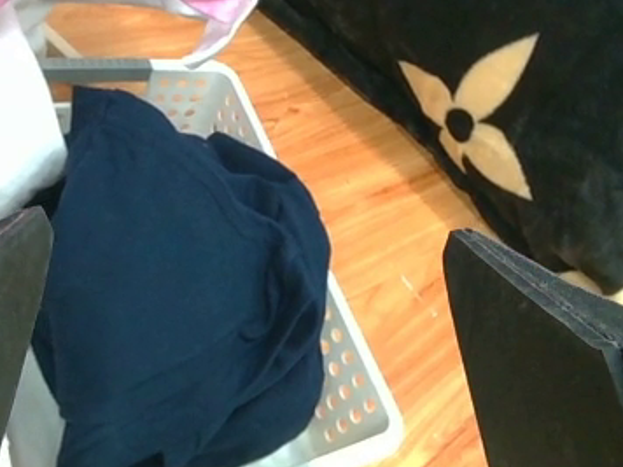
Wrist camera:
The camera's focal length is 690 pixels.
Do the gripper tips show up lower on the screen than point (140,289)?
No.
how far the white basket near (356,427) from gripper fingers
293 mm.
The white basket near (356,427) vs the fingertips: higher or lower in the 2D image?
Lower.
